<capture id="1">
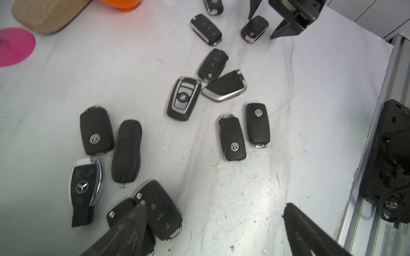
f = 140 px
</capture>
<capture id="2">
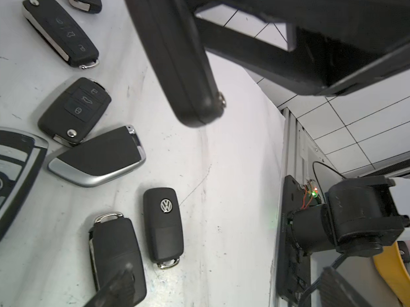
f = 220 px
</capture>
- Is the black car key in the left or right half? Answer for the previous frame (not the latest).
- Left.
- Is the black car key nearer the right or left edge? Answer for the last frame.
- Left.
